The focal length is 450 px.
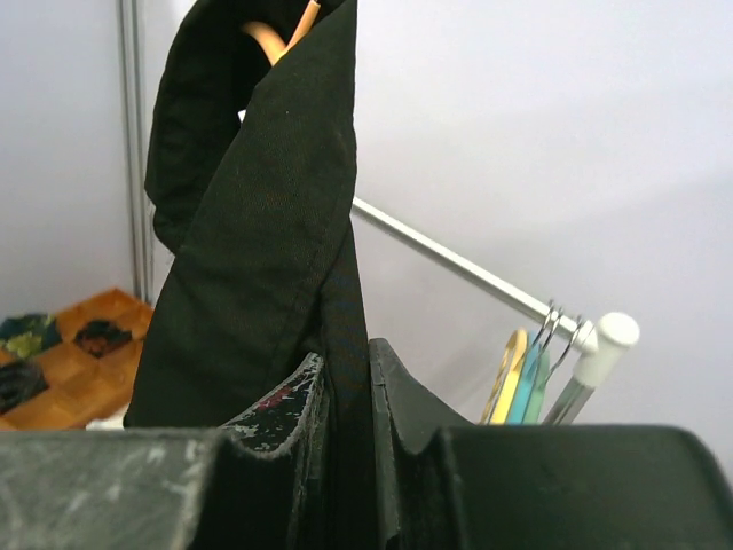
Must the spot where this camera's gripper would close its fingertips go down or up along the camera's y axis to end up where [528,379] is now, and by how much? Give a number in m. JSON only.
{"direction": "down", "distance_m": 0.071}

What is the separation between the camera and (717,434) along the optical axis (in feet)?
2.04

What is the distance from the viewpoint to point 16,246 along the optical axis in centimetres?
78.8

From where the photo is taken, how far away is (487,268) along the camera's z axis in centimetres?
68.5

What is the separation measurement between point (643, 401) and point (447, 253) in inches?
17.89

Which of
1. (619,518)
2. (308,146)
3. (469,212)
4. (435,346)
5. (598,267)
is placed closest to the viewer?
(619,518)

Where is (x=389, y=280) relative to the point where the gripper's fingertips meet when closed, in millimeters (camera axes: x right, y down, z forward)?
(45, -18, 630)

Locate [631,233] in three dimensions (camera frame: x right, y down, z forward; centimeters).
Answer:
(34.1, -5.9, 57.1)

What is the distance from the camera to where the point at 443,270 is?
2.377ft

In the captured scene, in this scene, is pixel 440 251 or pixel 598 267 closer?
pixel 440 251

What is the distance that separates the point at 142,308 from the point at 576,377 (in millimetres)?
925

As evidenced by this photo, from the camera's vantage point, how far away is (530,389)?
15.69 inches

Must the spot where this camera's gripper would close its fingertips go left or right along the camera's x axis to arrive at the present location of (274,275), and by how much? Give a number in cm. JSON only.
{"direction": "left", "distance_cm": 2.5}

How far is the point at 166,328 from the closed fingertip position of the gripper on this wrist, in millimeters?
66

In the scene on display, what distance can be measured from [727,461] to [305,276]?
30.22 inches

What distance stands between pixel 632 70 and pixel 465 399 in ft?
1.82

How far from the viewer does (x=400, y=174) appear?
690 millimetres

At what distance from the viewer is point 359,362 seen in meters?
0.12

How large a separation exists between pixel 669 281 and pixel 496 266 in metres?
0.22

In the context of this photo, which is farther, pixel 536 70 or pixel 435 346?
pixel 435 346

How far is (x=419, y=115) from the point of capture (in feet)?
2.10

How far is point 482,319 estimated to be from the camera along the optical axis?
28.55 inches

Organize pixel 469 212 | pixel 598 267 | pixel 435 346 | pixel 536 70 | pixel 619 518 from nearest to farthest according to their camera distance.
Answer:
1. pixel 619 518
2. pixel 536 70
3. pixel 598 267
4. pixel 469 212
5. pixel 435 346

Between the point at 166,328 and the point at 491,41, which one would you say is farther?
the point at 491,41

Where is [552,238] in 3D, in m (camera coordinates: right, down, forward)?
(0.259, -0.055, 0.622)

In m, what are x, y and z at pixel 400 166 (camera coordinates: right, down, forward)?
(0.052, -0.171, 0.685)
